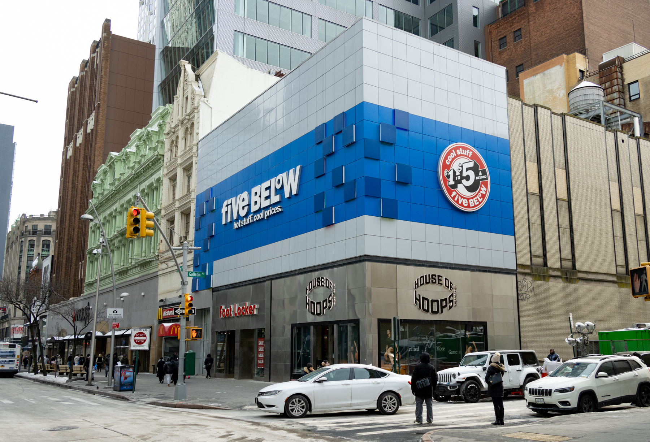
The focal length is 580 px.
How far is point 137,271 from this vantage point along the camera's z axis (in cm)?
5359

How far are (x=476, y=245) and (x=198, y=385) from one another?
16281 mm

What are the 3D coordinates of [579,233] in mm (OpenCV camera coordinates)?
(15341, 750, 34750)

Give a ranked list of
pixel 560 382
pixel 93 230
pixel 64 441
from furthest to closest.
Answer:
pixel 93 230
pixel 560 382
pixel 64 441

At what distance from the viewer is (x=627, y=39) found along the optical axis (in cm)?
6178

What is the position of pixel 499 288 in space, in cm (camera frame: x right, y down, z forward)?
(910, 352, 3003)

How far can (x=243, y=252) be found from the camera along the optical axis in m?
36.0

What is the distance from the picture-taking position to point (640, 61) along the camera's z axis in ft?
174

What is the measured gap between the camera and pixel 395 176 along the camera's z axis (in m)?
27.3

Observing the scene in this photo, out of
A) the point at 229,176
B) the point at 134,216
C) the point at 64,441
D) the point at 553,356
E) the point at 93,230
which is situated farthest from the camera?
the point at 93,230

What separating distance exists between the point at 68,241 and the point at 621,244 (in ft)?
221

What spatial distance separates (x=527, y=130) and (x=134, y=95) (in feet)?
185

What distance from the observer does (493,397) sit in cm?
1397

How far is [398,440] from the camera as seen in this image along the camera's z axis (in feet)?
38.7

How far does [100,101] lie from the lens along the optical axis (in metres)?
72.6

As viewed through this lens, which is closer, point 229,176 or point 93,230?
point 229,176

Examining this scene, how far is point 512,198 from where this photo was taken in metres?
31.8

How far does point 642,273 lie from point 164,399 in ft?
59.1

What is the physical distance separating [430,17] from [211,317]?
4847cm

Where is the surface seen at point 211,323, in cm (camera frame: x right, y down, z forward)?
(-772, 691, 3909)

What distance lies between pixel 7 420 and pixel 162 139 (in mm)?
37424

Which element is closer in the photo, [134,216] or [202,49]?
[134,216]

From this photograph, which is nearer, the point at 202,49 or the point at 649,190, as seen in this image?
the point at 649,190
